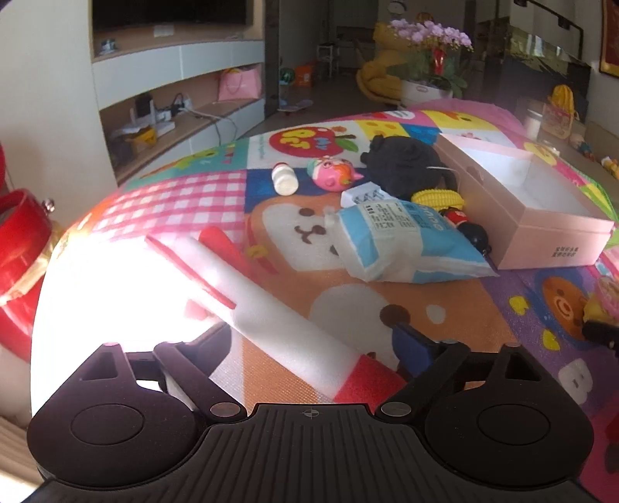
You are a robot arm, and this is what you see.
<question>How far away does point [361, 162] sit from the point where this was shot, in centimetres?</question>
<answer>39.4 cm</answer>
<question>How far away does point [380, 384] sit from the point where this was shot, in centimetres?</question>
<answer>12.3 cm</answer>
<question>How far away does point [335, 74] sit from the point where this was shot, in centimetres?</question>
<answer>469.2 cm</answer>
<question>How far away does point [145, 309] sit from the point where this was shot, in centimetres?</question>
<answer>19.1 cm</answer>
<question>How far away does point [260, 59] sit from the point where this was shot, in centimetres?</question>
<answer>194.8 cm</answer>
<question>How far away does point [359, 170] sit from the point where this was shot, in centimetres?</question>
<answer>37.8 cm</answer>
